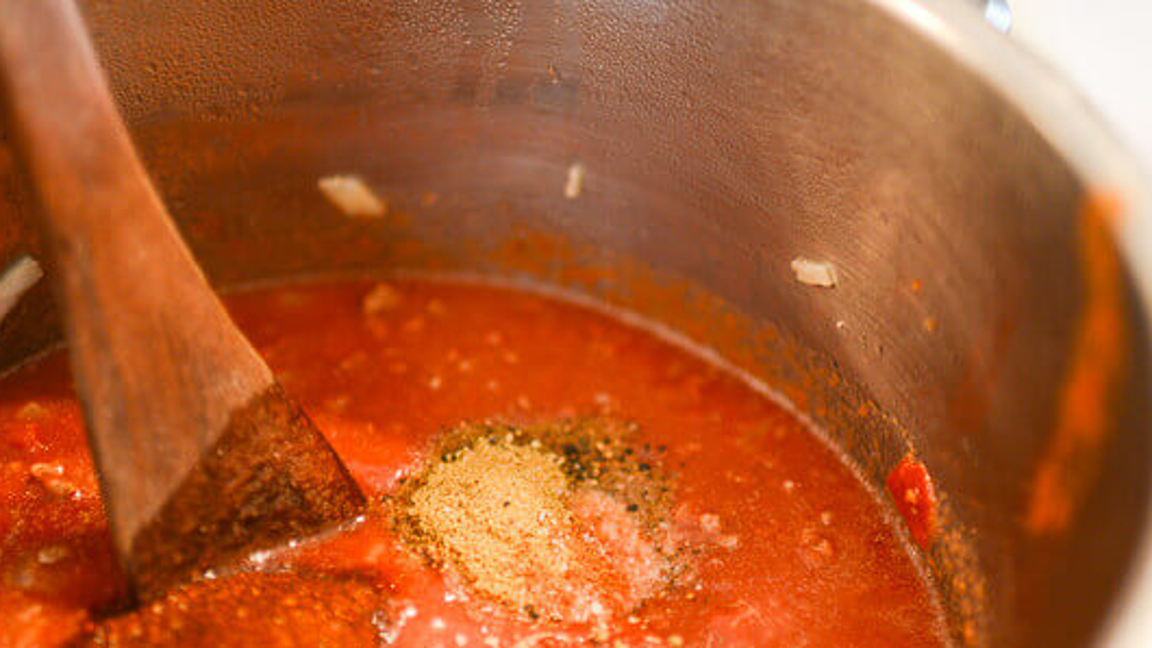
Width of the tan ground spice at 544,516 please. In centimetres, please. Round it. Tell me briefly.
Edge to edge, the tan ground spice at 544,516 spans 5cm.
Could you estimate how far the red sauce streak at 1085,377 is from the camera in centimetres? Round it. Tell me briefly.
In this image, the depth of the red sauce streak at 1085,377 is roughly 31cm.
